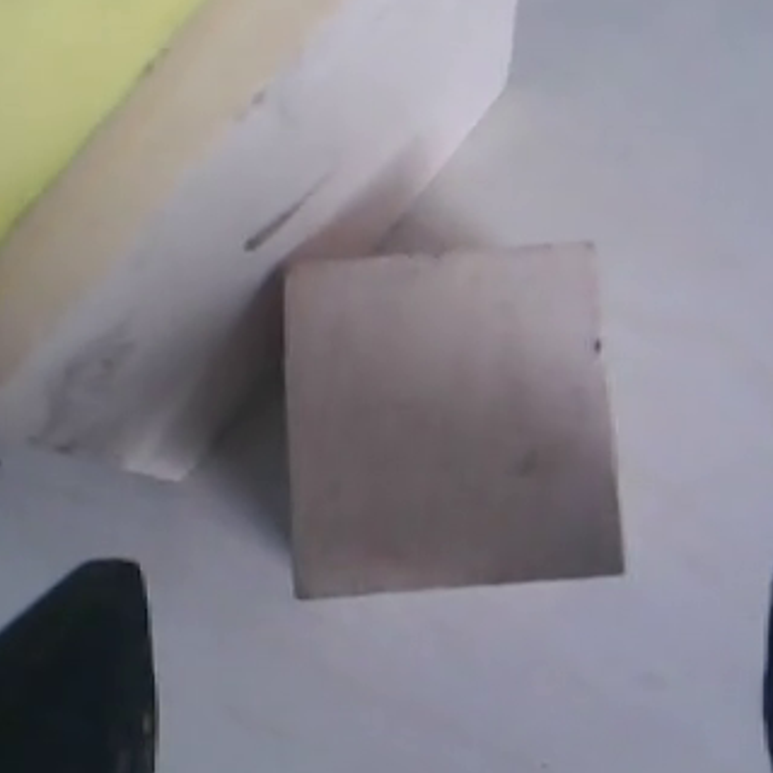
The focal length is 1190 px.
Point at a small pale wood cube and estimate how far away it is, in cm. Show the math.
Position in the image: (452, 436)
Edge pixels: (436, 258), (460, 585)
Apparent size = sqrt((460 - 436)^2 + (585 - 258)^2) = 328 px
Real size: about 3.9 cm
Depth = focal length * real size / apparent size = 1190 * 3.9 / 328 = 14.1 cm
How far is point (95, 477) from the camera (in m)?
0.179
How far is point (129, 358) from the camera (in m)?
0.123
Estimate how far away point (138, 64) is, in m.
0.103
